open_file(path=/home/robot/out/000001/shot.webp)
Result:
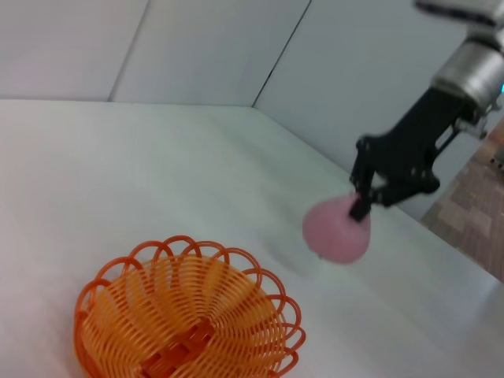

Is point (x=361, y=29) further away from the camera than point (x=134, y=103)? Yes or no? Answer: Yes
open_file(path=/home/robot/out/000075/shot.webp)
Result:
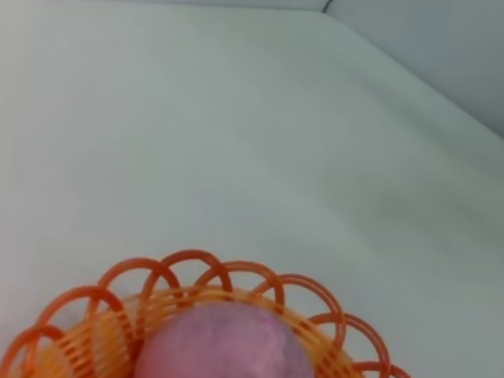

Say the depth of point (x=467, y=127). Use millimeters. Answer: 819 millimeters
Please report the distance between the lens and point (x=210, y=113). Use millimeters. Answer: 581 millimeters
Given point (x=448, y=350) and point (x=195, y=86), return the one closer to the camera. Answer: Point (x=448, y=350)
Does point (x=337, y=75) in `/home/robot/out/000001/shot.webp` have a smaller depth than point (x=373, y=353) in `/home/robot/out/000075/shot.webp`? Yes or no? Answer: No
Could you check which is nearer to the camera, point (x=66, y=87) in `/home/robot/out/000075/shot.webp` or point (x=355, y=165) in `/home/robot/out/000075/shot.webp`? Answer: Point (x=66, y=87) in `/home/robot/out/000075/shot.webp`
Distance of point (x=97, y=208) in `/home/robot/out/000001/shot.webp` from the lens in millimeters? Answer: 411 millimeters
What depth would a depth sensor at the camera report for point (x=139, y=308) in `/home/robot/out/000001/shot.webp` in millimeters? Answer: 309 millimeters
